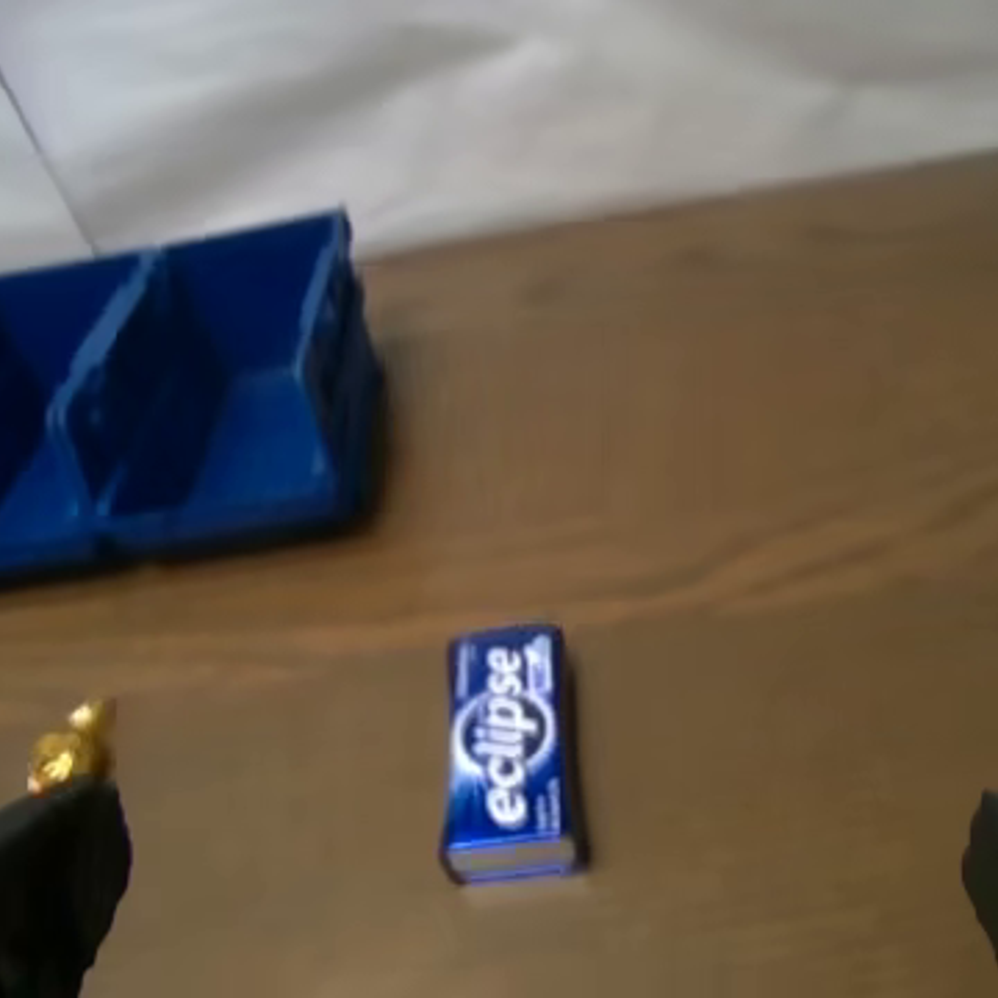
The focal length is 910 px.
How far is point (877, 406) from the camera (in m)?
0.394
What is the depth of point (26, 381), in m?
0.471
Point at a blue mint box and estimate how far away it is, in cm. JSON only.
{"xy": [514, 830], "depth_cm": 24.6}
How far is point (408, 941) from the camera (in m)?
0.252
